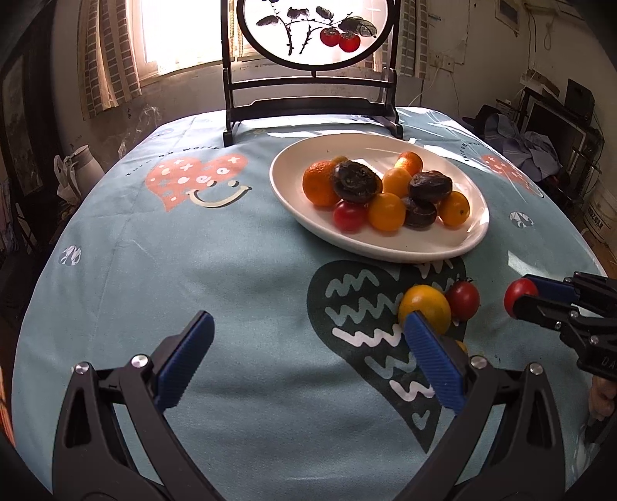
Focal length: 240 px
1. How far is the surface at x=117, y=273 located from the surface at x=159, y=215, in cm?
approx. 8.6 cm
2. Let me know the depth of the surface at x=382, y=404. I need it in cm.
approx. 12.0 cm
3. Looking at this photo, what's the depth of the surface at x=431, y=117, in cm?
approx. 55.3 cm
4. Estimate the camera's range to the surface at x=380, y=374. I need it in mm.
approx. 135 mm
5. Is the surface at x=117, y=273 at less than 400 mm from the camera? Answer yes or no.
yes
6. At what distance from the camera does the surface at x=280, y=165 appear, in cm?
approx. 26.2 cm
